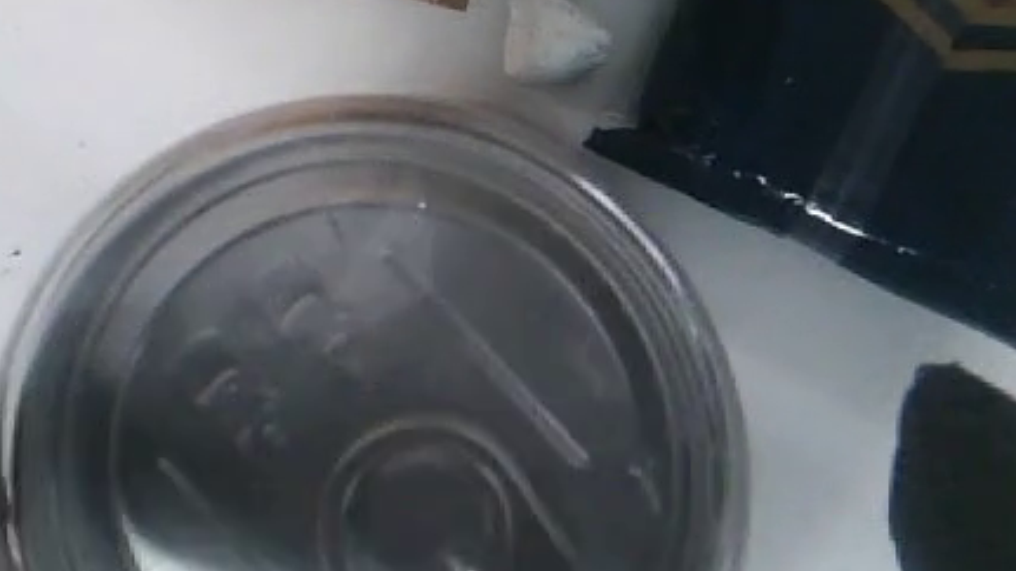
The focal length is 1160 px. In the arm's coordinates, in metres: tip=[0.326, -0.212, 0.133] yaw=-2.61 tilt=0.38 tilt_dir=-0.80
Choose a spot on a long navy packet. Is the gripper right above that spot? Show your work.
Long navy packet: pixel (885, 100)
Where the gripper would land: (449, 450)
Gap right in the image ≈ 0.069 m
Gap up in the image ≈ 0.040 m
Image right, in the arm's axes = (cos(yaw), sin(yaw)) = (cos(-2.61), sin(-2.61)) = (-0.862, -0.507)
Image up, in the arm's axes = (-sin(yaw), cos(yaw)) = (0.507, -0.862)
Move = gap right × image right + gap up × image up = 0.069 × (-0.862, -0.507) + 0.040 × (0.507, -0.862) = (-0.039, -0.069) m
New position = tip + move = (0.326, -0.212) + (-0.039, -0.069) = (0.287, -0.281) m
Length of the move = √((-0.039)² + (-0.069)²) = 0.079 m
Lined up (within 0.02 m)? 0.079 ≥ 0.02, so no
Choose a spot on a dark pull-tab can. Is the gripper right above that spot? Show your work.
Dark pull-tab can: pixel (364, 454)
Where the gripper would land: (449, 450)
Gap right in the image ≈ -0.008 m
Gap up in the image ≈ 0.000 m
Image right, in the arm's axes = (cos(yaw), sin(yaw)) = (cos(-2.61), sin(-2.61)) = (-0.862, -0.507)
Image up, in the arm's axes = (-sin(yaw), cos(yaw)) = (0.507, -0.862)
Move = gap right × image right + gap up × image up = -0.008 × (-0.862, -0.507) + 0.000 × (0.507, -0.862) = (0.007, 0.004) m
New position = tip + move = (0.326, -0.212) + (0.007, 0.004) = (0.333, -0.208) m
Length of the move = √(0.007² + 0.004²) = 0.008 m
Lined up (within 0.02 m)? 0.008 < 0.02, so yes
